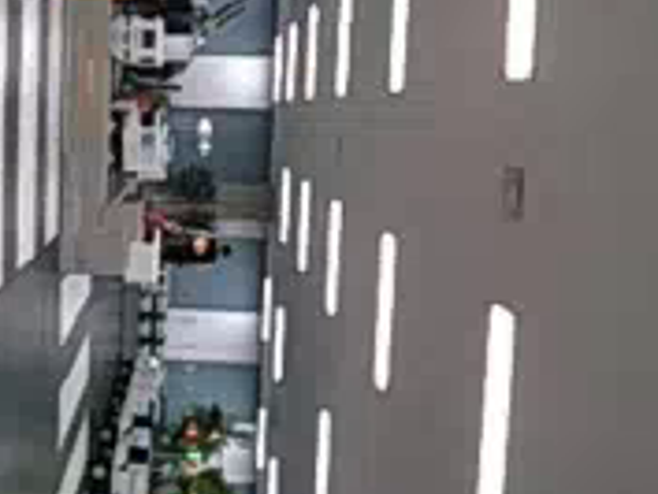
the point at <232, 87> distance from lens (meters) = 13.72
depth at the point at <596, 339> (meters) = 3.51
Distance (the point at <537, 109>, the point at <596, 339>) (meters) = 1.14
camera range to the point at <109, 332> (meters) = 10.48
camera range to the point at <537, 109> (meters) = 4.03
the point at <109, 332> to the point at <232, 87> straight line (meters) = 5.21
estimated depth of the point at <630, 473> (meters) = 3.28
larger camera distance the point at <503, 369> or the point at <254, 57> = point at <254, 57>
